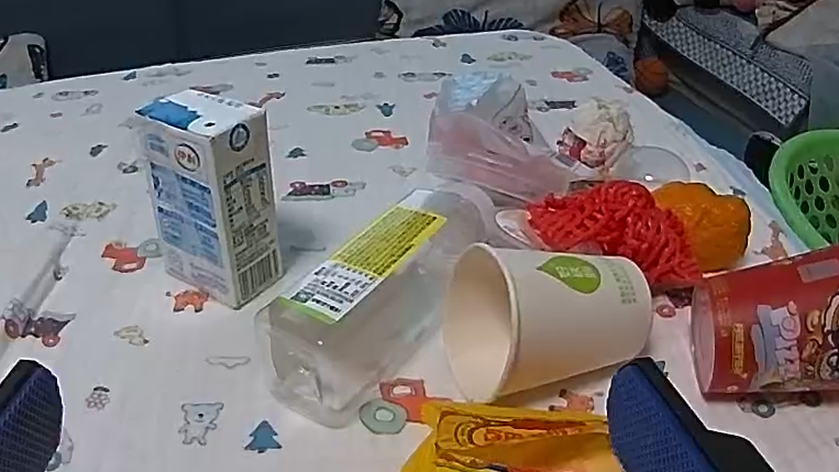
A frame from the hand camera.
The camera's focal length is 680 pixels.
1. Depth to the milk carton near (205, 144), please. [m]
I'd estimate 0.327 metres.
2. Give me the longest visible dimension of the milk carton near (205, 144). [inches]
My estimate is 4.6 inches.
